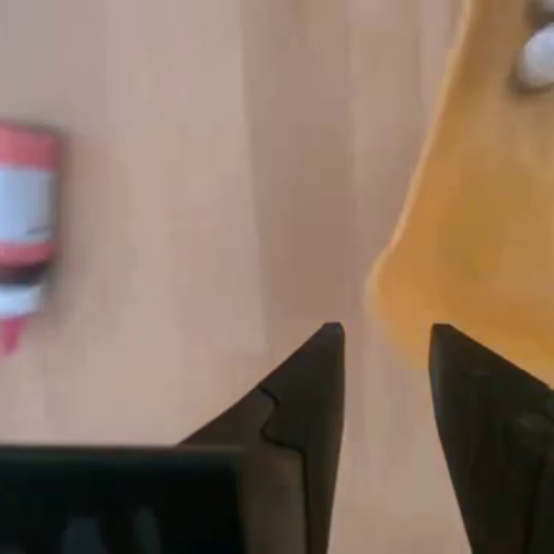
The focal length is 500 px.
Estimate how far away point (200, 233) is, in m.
0.250
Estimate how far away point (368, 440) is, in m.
0.247
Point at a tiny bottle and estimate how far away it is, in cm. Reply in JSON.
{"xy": [17, 146], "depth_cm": 23.3}
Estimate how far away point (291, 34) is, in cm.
22.7
